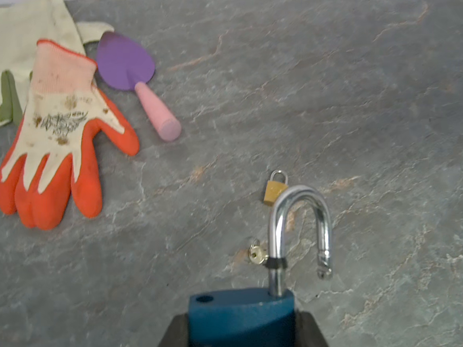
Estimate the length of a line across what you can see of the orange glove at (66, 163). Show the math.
Real size ~ 17.7 cm
Opposite edges: (47, 229), (93, 78)
Size in the image = sqrt((93 - 47)**2 + (229 - 78)**2) = 158 px
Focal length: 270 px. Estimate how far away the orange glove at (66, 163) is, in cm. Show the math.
Distance from the camera = focal length * real size / size in the image = 270 * 17.7 / 158 = 30.2 cm
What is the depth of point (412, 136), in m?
0.344
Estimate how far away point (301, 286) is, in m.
0.252
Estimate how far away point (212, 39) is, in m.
0.418
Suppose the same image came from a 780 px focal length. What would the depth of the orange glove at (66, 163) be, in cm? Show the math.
Distance from the camera = focal length * real size / size in the image = 780 * 17.7 / 158 = 87.4 cm
